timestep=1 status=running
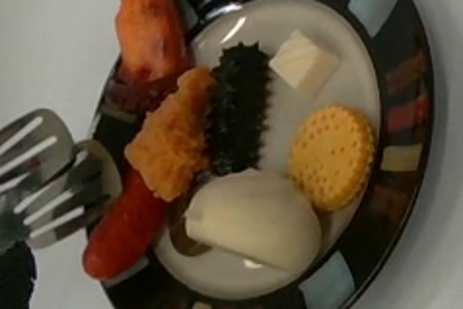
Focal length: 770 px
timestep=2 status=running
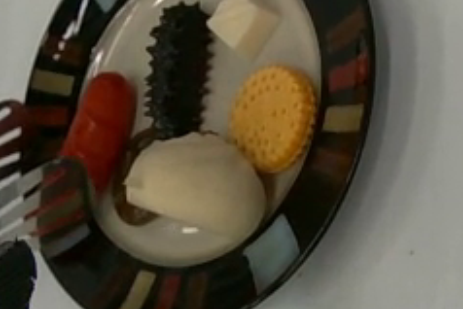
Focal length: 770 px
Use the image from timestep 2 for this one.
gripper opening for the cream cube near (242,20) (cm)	3.0
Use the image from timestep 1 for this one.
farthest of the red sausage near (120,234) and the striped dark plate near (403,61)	red sausage
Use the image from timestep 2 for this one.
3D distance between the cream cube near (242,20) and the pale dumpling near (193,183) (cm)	9.2
